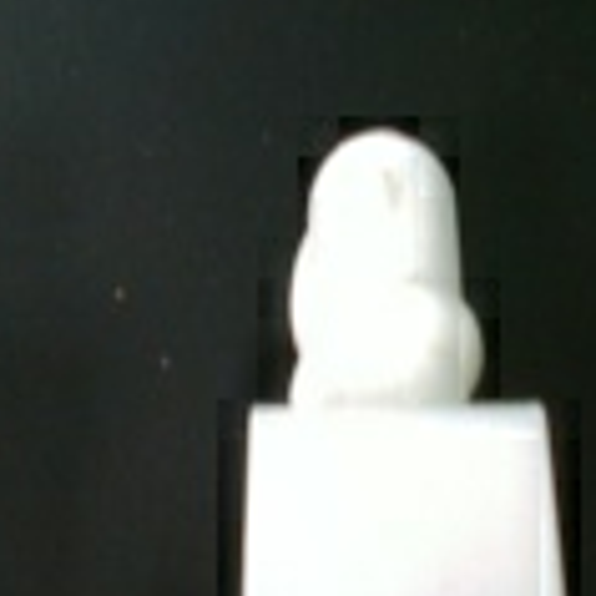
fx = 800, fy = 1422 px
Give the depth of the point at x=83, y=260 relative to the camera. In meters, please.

0.119 m.

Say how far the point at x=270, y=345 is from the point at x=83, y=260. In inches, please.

1.1 in.

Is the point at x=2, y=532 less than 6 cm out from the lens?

No.

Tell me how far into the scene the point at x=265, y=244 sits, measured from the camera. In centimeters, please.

11.8 cm.

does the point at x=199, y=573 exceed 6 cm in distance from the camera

Yes.

